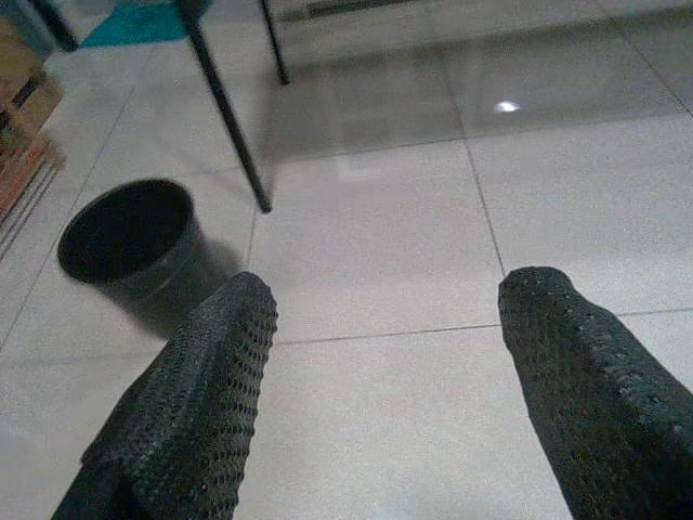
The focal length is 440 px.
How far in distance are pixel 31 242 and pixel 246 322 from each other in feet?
4.433

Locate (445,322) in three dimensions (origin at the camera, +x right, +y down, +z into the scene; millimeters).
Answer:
(183, 119, 856)

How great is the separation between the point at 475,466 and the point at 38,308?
995 millimetres

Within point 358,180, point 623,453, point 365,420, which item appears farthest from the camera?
point 358,180

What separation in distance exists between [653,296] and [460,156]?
523 millimetres

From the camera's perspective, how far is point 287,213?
1080 millimetres

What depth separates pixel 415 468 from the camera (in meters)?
0.713

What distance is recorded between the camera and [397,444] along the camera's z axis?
73.8 cm

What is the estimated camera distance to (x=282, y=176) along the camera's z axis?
1.164m

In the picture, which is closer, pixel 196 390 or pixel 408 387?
pixel 196 390

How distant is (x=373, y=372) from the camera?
820 mm

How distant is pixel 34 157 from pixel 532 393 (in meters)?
1.568

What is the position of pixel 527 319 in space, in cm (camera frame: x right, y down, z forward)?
(3.5, 1.2, 8.9)

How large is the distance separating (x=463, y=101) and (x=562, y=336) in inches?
50.70

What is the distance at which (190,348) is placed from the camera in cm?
6.9

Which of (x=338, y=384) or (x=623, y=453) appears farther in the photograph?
(x=338, y=384)

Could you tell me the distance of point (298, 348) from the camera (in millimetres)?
870

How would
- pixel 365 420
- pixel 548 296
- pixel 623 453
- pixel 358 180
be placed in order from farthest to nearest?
pixel 358 180 > pixel 365 420 > pixel 548 296 > pixel 623 453

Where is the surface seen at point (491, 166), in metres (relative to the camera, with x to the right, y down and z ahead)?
(0.341, -0.229, 1.077)

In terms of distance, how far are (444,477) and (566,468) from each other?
2.320ft

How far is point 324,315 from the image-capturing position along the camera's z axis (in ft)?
2.963

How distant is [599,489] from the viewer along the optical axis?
0.062m

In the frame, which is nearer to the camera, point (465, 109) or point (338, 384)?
point (338, 384)
